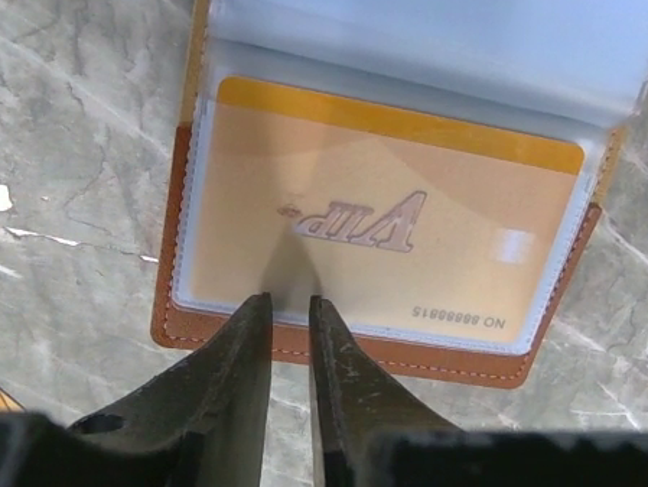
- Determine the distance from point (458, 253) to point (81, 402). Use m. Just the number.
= 0.119
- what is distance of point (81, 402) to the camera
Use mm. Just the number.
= 185
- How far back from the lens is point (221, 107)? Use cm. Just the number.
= 13.2
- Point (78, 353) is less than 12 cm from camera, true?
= No
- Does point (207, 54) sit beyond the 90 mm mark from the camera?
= Yes
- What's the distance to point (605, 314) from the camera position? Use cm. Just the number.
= 18.2
